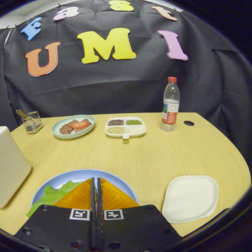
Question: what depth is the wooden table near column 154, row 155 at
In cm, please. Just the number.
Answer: 32

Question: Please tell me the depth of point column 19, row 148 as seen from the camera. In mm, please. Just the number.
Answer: 318

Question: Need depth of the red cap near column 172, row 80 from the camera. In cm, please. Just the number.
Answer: 36

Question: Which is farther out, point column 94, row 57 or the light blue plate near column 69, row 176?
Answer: point column 94, row 57

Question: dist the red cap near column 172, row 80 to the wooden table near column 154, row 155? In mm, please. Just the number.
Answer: 300

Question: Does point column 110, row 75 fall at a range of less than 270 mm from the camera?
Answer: No.

